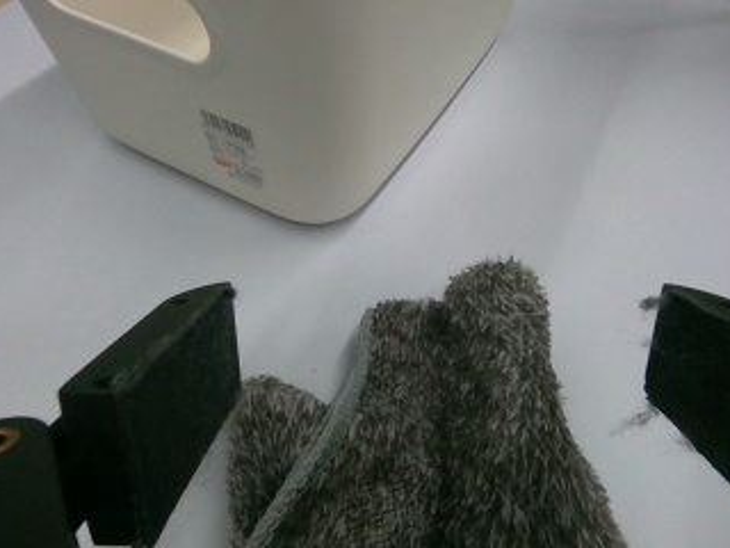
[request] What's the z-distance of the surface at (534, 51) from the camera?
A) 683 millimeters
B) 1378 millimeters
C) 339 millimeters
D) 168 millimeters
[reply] C) 339 millimeters
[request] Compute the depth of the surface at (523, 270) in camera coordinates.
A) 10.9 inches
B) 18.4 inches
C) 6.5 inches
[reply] C) 6.5 inches
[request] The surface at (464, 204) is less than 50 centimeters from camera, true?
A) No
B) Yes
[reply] B) Yes
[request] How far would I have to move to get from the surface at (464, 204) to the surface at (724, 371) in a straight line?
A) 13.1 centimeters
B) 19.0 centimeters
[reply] B) 19.0 centimeters
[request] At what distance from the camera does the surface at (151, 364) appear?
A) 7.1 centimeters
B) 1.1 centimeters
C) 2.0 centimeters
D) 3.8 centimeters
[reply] A) 7.1 centimeters
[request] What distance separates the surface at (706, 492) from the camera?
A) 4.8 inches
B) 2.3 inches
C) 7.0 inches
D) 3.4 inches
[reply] C) 7.0 inches
